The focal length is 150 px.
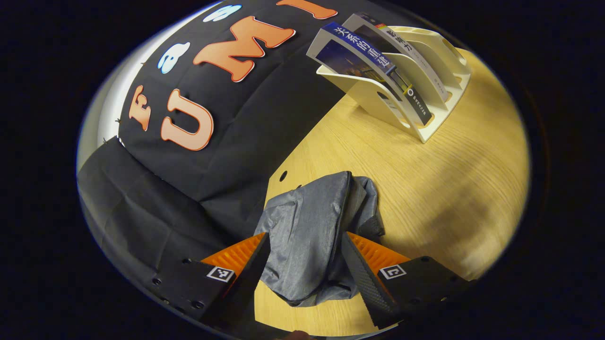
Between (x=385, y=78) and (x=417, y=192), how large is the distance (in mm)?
200

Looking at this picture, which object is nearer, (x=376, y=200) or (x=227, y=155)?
(x=376, y=200)

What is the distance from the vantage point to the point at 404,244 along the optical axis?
0.148 m

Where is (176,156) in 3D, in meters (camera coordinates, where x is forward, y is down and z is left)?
(0.634, -0.111, 0.707)

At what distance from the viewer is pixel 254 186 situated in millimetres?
860

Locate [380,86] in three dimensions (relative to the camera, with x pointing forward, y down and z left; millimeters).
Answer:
(142, -126, -101)

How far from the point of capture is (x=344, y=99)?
56.7 centimetres

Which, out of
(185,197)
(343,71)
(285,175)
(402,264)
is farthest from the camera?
(185,197)

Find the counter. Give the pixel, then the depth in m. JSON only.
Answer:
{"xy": [425, 188], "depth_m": 0.166}

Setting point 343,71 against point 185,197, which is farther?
point 185,197

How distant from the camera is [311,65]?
1.573ft

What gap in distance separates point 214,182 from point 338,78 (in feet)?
2.819

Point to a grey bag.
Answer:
(312,231)

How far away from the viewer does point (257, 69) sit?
453mm

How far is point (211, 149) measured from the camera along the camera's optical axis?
662 millimetres

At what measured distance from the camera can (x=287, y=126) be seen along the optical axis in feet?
2.151

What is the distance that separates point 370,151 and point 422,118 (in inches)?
5.91

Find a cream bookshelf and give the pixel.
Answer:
[425,90]

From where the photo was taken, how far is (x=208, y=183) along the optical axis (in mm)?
792

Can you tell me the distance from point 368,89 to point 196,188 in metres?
1.024
